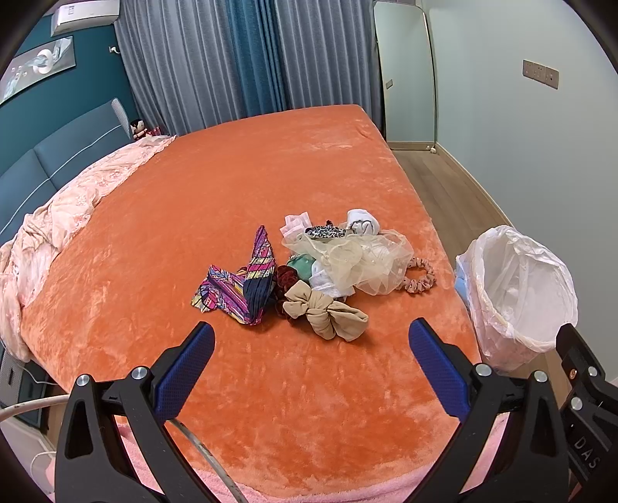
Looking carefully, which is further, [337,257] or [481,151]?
[481,151]

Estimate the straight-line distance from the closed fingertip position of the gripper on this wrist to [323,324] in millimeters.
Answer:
162

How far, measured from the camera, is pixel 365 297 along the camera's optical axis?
0.339 metres

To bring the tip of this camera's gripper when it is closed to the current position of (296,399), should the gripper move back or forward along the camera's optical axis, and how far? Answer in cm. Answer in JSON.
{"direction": "forward", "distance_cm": 11.4}

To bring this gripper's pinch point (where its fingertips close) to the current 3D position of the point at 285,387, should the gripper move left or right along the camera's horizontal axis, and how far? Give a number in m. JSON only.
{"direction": "left", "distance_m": 0.030}

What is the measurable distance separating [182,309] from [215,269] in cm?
9.5

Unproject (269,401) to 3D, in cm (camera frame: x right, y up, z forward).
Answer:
(-4.8, -18.0, 24.6)

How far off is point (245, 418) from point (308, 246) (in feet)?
0.822

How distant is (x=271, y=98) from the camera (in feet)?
5.442

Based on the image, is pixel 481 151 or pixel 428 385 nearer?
pixel 428 385

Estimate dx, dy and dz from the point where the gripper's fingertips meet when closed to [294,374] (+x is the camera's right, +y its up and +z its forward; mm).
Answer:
(-19, -118, 139)

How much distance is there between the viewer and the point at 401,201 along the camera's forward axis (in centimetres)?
49.6

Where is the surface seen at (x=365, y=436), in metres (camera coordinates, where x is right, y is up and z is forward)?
(0.063, -0.205, 0.201)

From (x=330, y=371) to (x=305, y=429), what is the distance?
0.081m

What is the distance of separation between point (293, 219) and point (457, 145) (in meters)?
1.673

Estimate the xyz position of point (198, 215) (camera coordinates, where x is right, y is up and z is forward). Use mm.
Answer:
(-295, 96, 580)

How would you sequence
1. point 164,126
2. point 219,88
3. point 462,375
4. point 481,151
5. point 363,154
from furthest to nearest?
point 164,126
point 219,88
point 481,151
point 363,154
point 462,375

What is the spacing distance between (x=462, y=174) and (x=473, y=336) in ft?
5.201

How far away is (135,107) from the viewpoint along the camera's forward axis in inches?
63.48

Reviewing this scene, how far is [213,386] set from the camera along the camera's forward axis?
0.864 feet

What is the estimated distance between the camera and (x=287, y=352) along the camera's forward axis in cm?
29.4

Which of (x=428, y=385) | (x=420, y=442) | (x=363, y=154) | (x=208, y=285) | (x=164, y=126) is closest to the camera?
(x=420, y=442)

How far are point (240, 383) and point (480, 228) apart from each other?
133.1 centimetres

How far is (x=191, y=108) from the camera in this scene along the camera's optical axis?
5.581 feet

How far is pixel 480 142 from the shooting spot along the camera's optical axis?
1.107 meters

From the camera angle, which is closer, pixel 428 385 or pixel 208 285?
pixel 428 385

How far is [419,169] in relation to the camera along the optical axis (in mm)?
1554
